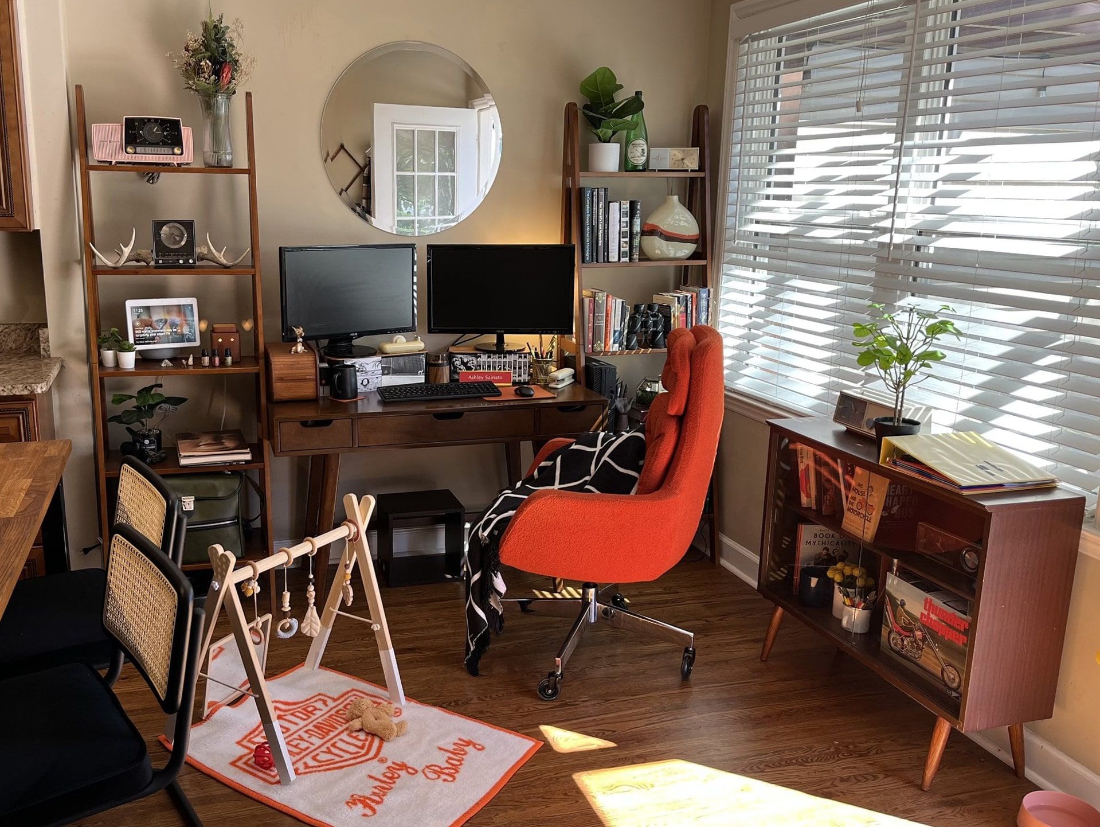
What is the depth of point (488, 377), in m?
3.77
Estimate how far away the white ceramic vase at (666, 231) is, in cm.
393.2
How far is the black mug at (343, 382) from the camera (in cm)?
341.6
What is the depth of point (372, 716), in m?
2.68
